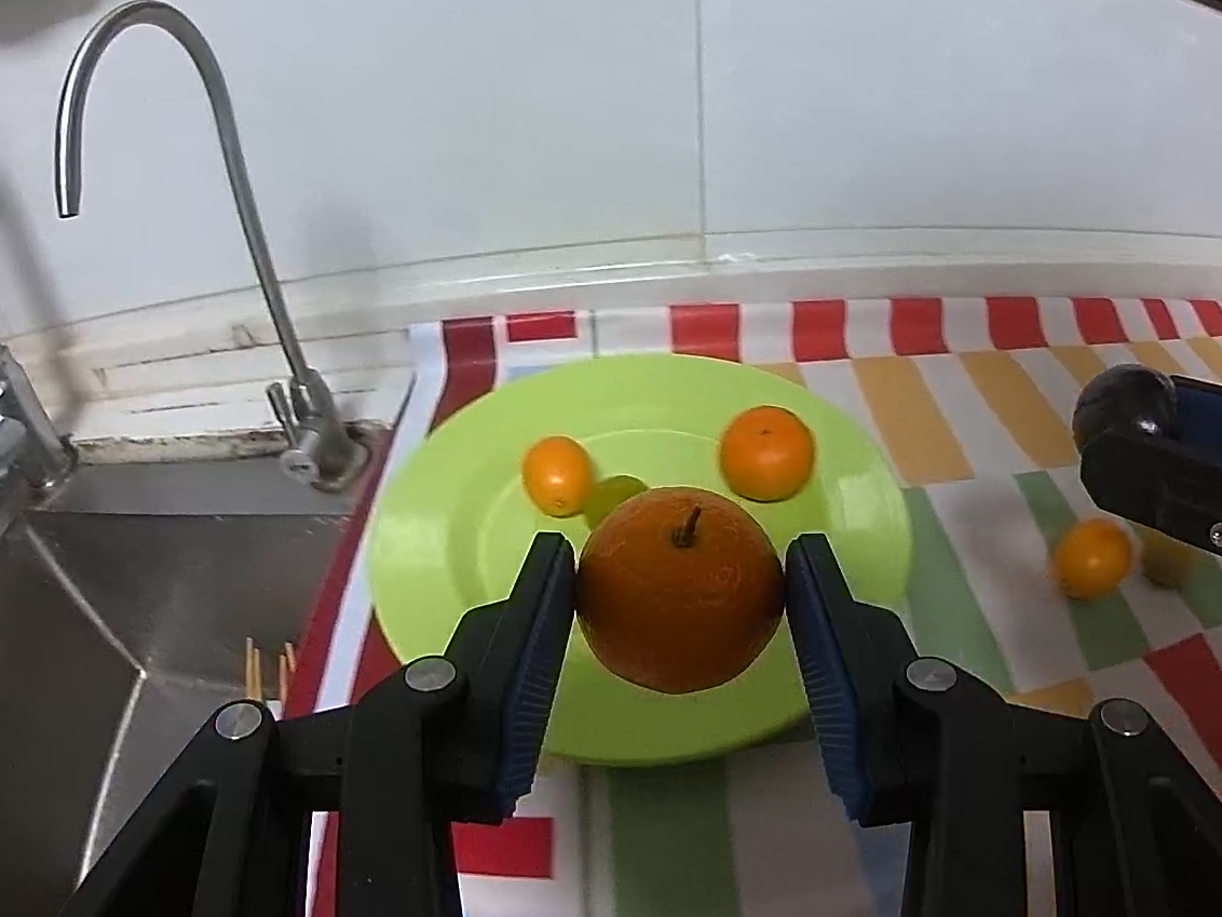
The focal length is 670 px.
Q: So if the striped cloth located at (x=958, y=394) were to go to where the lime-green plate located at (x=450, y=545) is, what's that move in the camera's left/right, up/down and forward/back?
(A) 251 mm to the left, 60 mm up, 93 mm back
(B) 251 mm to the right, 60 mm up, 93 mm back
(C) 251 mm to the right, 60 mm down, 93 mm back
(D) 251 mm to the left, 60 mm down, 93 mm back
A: D
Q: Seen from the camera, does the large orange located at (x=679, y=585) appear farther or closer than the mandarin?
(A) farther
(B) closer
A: B
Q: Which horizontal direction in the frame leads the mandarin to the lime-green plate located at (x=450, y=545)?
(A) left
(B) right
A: A
